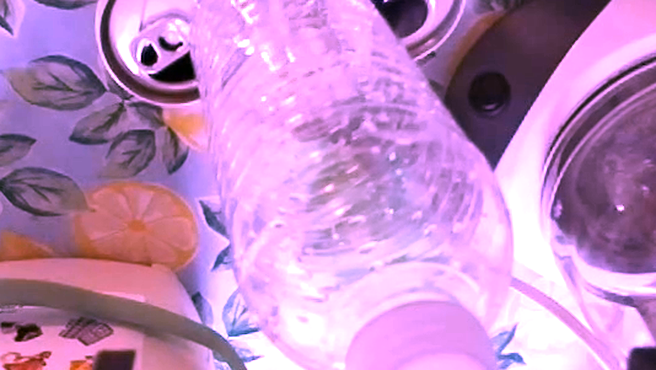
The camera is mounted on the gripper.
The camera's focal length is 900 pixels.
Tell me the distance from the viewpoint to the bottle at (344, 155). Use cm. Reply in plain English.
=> About 20.2 cm.
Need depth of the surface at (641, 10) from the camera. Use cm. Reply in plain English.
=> The depth is 47.8 cm.
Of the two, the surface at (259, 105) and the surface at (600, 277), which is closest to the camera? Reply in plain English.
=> The surface at (259, 105) is nearer the lens.
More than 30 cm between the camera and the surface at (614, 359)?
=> Yes.
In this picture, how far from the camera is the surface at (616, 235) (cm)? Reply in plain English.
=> It's roughly 47.7 cm from the lens.
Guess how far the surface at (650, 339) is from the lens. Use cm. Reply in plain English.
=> 47.5 cm.
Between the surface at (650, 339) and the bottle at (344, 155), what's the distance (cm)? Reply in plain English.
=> Estimated: 32.7 cm.
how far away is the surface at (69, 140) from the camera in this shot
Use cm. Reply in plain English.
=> Somewhere near 50.8 cm.
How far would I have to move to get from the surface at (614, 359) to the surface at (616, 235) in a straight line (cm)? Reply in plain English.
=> It's about 6.5 cm.
